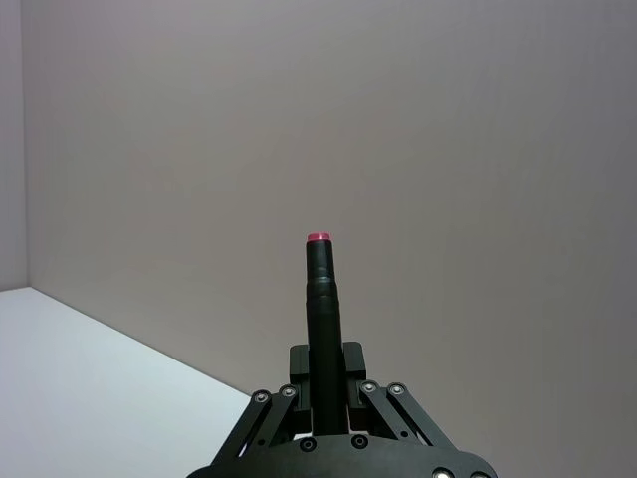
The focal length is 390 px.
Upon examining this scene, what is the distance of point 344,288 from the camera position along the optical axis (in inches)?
16.18

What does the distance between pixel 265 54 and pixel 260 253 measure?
0.735ft

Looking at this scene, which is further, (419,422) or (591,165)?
(591,165)

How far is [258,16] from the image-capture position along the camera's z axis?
0.428m

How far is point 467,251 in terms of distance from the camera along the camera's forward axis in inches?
13.41

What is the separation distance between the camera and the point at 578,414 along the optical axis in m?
0.309

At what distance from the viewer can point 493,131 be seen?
0.318m

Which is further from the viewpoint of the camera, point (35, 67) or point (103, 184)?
point (35, 67)

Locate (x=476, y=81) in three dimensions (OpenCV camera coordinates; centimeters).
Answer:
(13.1, -13.0, 32.0)

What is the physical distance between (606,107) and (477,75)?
9.5 centimetres

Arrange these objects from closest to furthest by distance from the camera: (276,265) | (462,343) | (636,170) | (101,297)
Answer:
(636,170) < (462,343) < (276,265) < (101,297)

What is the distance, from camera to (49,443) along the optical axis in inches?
15.52

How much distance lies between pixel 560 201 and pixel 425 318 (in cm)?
15.1

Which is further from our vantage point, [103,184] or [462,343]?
[103,184]

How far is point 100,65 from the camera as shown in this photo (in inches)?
23.35

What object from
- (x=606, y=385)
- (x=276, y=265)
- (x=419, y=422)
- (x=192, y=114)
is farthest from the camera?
(x=192, y=114)

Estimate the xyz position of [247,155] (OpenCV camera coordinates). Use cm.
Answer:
(-8.1, -9.8, 45.9)

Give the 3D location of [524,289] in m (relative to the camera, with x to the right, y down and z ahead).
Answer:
(0.170, 0.041, 0.320)

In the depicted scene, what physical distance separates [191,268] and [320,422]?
432mm

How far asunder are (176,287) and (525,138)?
0.465m

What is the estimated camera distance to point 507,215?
320 millimetres

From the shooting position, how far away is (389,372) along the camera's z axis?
0.395m

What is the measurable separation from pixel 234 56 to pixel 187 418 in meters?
0.423
